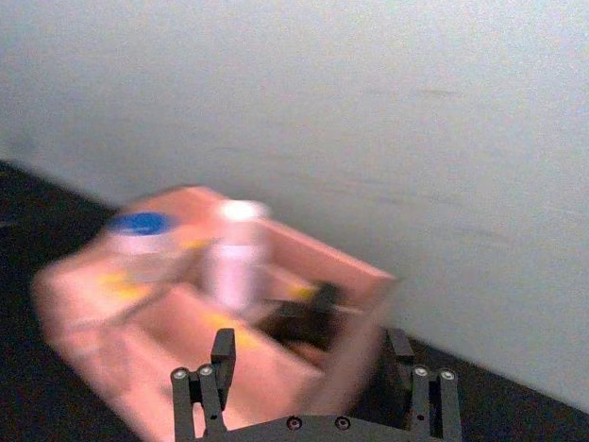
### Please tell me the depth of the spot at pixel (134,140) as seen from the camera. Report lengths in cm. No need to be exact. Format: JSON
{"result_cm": 61}

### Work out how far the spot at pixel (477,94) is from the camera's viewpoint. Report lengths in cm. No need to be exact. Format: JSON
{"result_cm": 34}

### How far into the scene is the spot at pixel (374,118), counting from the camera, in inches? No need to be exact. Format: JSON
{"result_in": 16}

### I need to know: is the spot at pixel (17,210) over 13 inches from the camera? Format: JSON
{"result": true}

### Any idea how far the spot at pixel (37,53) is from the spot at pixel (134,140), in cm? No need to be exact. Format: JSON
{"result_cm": 27}

